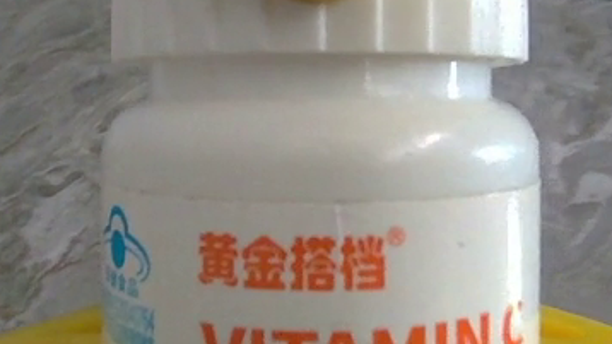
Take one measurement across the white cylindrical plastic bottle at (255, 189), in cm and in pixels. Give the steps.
Physical span ~ 3.9 cm
Opposite edges: (103, 189), (537, 189)
Span in the image = 537 - 103 = 434 px
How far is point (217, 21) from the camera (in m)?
0.053
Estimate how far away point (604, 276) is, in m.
0.330
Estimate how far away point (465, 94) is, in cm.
5.9
